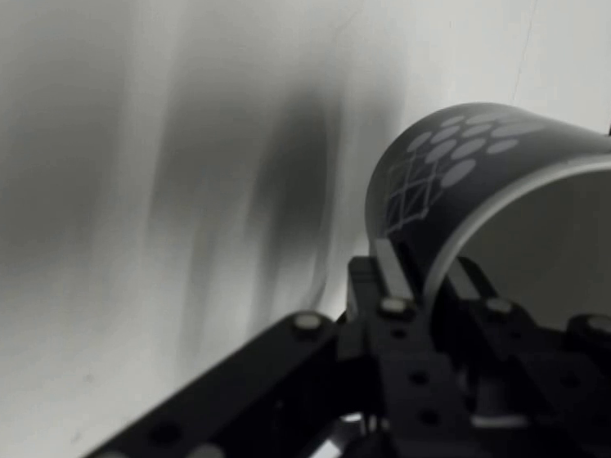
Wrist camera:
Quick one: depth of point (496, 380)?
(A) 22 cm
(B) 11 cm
(B)
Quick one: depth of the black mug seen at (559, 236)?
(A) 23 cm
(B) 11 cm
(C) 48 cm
(A)
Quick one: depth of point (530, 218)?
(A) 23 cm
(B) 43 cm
(A)
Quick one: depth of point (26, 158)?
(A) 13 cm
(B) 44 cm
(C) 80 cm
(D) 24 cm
(A)
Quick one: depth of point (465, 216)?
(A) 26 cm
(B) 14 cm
(B)
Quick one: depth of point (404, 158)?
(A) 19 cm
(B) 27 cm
(A)
